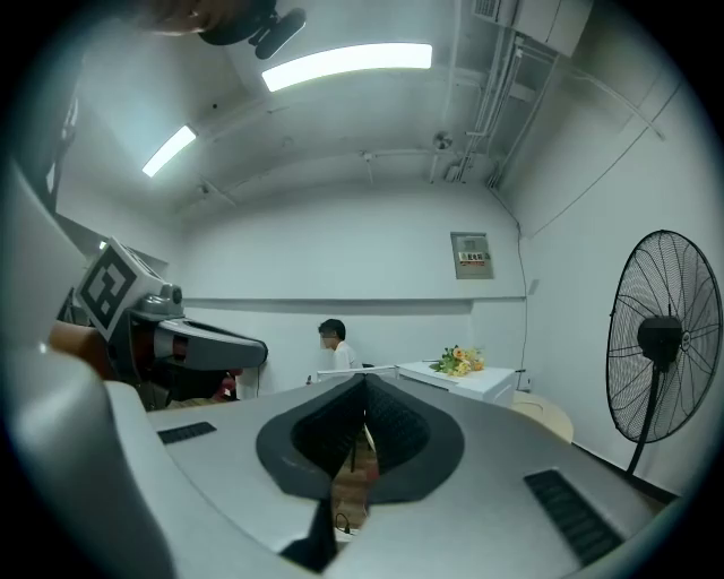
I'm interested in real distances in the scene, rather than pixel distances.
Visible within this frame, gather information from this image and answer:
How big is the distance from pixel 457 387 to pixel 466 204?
2.150m

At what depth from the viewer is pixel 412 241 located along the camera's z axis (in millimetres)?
1775

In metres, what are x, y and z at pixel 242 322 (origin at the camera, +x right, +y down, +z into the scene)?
(-1.630, 0.452, 1.992)

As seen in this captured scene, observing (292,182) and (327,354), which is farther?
(292,182)

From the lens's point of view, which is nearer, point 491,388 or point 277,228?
point 491,388

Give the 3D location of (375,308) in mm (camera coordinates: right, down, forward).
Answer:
(118, 203, 1814)

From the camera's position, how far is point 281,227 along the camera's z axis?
2.054 m

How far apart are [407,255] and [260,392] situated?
246.7cm

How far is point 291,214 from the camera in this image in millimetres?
2079

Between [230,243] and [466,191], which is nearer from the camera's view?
[466,191]

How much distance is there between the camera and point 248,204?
2.294 m

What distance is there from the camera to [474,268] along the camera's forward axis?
163.5cm

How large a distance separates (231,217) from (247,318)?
1.735m

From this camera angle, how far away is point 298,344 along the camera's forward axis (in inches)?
72.52

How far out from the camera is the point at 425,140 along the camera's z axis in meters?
1.473

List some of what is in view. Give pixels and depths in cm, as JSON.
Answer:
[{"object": "microwave", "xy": [471, 381], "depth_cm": 45.6}]

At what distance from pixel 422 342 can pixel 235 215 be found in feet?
10.787

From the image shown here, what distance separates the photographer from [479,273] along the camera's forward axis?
1.618 m
